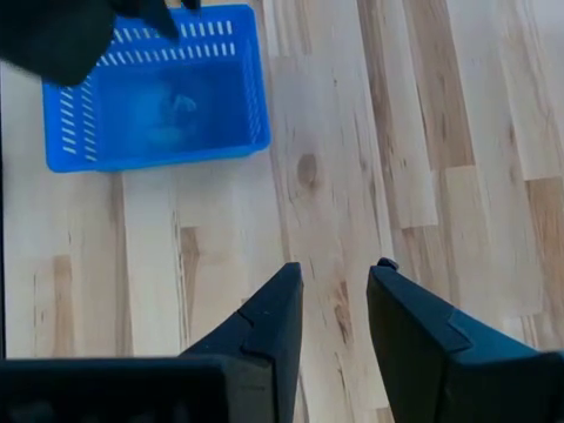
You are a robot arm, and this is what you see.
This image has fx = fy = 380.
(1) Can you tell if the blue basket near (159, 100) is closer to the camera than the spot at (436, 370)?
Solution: no
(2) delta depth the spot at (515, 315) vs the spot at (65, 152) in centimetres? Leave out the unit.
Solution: 4.3
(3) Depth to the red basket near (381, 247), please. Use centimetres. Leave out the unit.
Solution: not found
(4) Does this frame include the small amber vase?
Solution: no
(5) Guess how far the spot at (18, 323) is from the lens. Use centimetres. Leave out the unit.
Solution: 30.2
